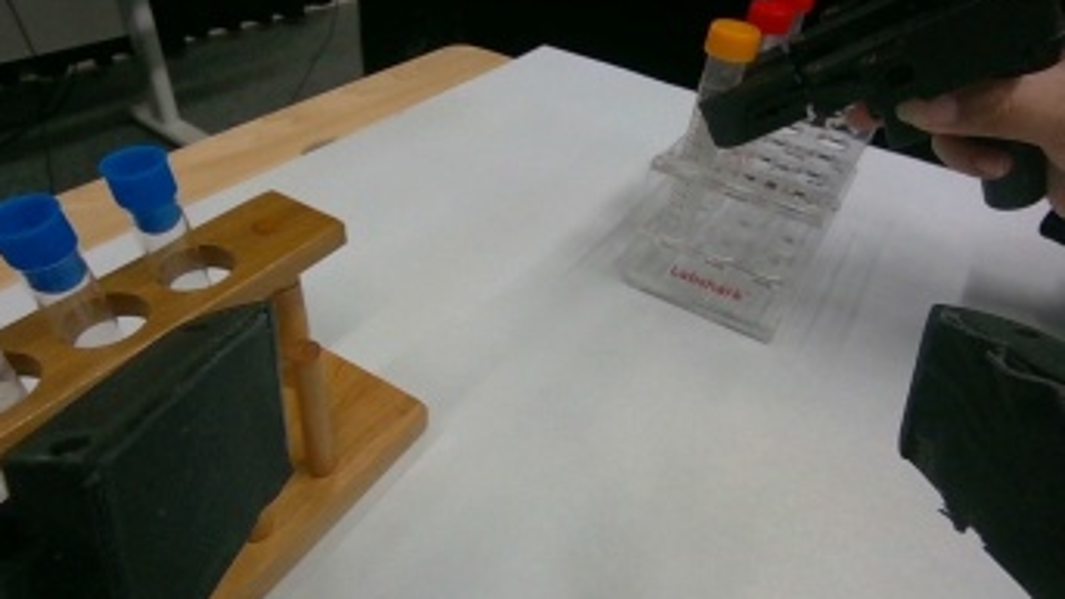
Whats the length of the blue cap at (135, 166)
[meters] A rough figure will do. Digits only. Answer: 0.02
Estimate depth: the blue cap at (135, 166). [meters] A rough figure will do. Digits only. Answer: 0.18
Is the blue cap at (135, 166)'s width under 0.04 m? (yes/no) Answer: yes
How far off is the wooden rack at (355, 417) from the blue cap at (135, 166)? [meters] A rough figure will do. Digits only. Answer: 0.12
